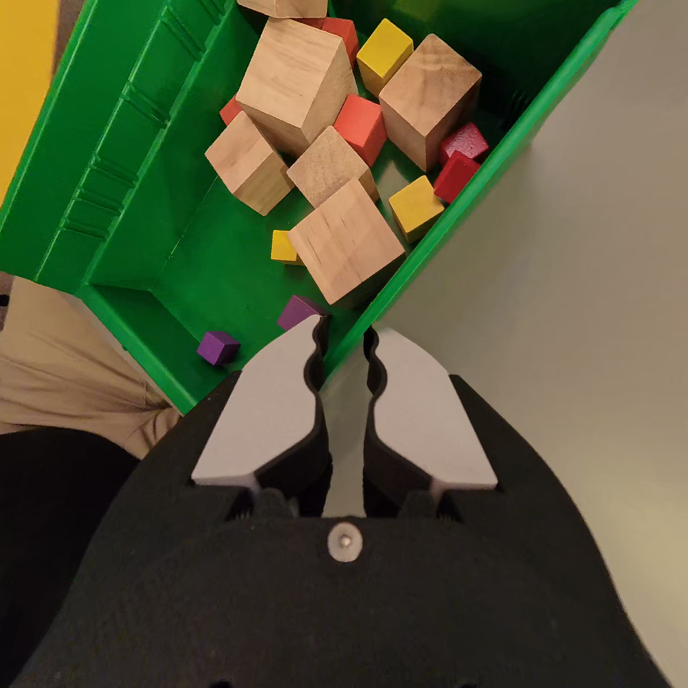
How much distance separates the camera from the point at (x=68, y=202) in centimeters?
17.6 centimeters

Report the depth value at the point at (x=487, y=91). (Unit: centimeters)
15.9 centimeters

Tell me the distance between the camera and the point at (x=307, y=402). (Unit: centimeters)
8.2 centimeters

